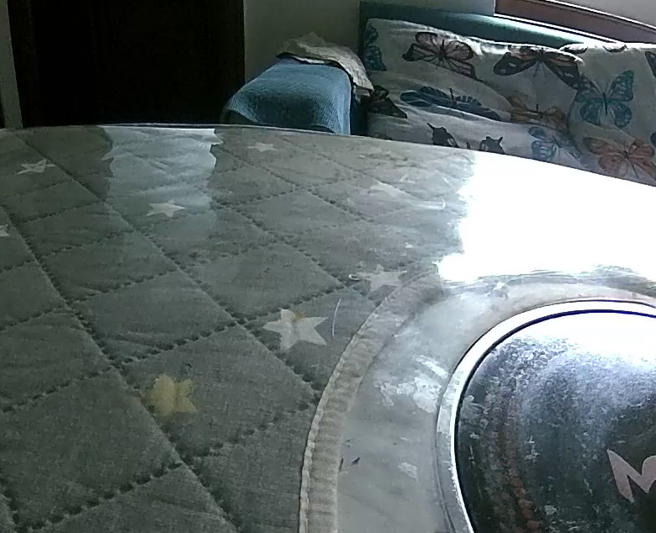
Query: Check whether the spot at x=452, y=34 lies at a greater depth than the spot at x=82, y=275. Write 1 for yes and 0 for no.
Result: 1
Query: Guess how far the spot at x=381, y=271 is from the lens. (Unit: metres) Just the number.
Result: 0.296
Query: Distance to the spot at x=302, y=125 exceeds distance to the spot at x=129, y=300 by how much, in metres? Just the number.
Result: 0.935
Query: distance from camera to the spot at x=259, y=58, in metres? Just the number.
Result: 1.963
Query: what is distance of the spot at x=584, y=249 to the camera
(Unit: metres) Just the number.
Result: 0.347
